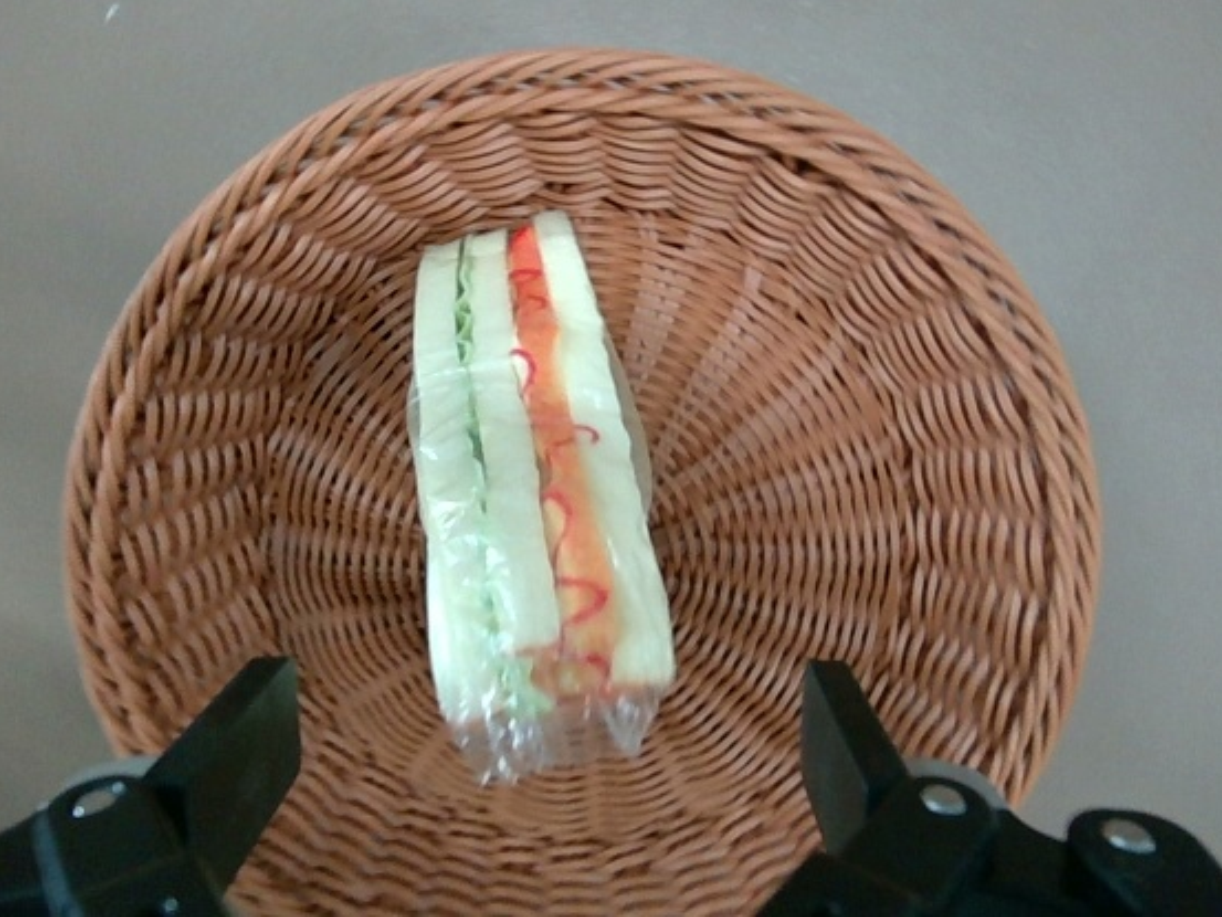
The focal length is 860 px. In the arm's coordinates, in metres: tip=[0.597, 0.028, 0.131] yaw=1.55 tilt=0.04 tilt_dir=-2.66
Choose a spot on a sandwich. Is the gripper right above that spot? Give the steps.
Sandwich: at (533, 496)
Where the gripper would land: (559, 659)
Error right in the image: about -0.007 m
Error up in the image: about 0.028 m
Image right, in the arm's axes = (cos(yaw), sin(yaw)) = (cos(1.55), sin(1.55)) = (0.021, 1.000)
Image up, in the arm's axes = (-sin(yaw), cos(yaw)) = (-1.000, 0.021)
Move = error right * image right + error up * image up = -0.007 * (0.021, 1.000) + 0.028 * (-1.000, 0.021) = (-0.028, -0.006) m
Target = tip + move = (0.597, 0.028) + (-0.028, -0.006) = (0.569, 0.022) m
Length of the move = sqrt((-0.028)^2 + (-0.006)^2) = 0.029 m
Lined up (within 0.02 m)? 0.029 >= 0.02, so no
